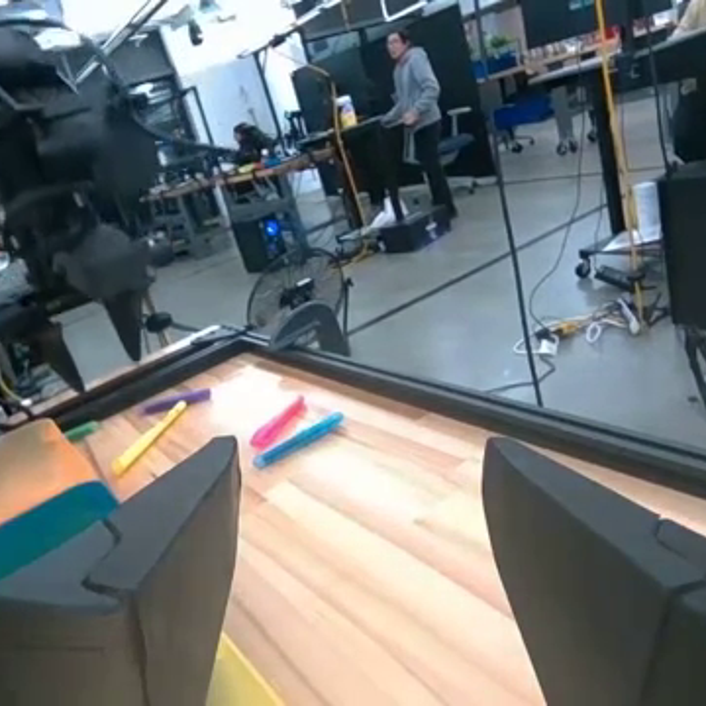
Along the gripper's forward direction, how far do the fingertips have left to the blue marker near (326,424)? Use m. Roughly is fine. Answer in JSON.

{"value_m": 0.40}

